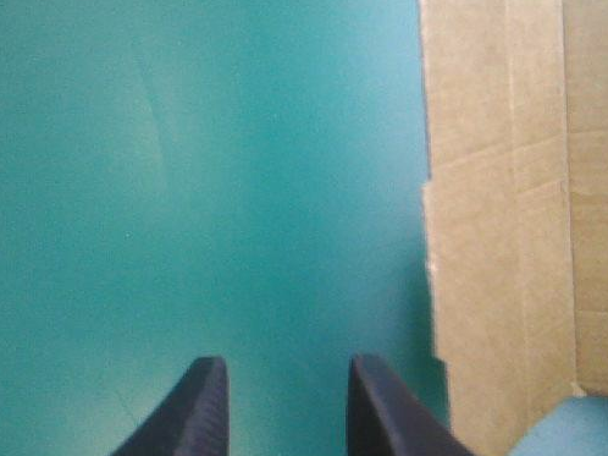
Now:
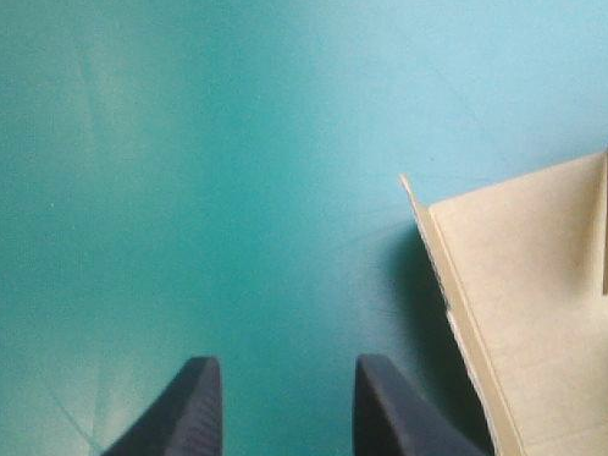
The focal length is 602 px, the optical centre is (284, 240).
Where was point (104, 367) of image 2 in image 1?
hidden
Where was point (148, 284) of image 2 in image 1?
[216, 313]
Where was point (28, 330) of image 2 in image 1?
[106, 357]
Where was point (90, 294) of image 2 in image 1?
[163, 322]
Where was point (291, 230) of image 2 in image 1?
[350, 260]
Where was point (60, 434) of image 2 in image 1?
hidden
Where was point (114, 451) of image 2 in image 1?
on the gripper
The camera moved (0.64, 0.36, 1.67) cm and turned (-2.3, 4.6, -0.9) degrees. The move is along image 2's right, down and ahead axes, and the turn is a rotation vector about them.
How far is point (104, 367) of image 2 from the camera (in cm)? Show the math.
In image 1: hidden, so can't triangulate
Depth ~ 33.5 cm
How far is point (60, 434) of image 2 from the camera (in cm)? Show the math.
In image 1: hidden, so can't triangulate
Depth ~ 32.9 cm
